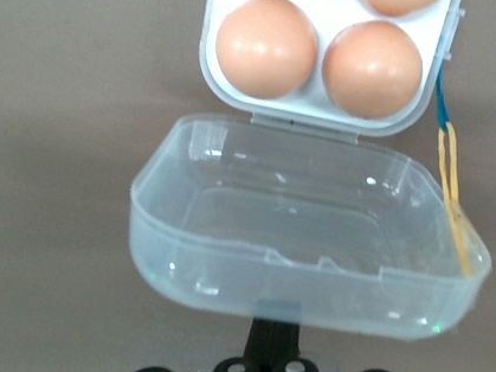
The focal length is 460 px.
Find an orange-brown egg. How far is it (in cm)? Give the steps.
Pixel: (266, 45)
Edges: (239, 7), (295, 92)
Size in pixels = √((295 − 239)² + (92 − 7)²) = 102 px
True size ≈ 3.9 cm
Distance from the camera = focal length × true size / size in pixels = 460 × 3.9 / 102 = 17.6 cm
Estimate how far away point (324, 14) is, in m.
0.189
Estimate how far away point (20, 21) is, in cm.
21.3
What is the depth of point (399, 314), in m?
0.137
